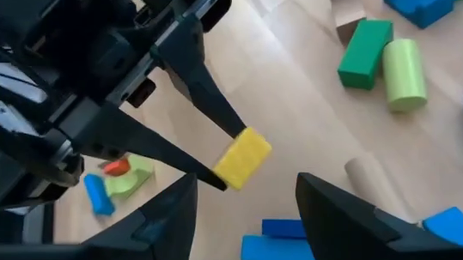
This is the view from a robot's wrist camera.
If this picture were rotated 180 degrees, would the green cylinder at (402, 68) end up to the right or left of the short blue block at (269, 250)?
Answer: left
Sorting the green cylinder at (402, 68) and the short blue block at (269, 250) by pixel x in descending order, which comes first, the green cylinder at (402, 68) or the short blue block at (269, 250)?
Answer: the green cylinder
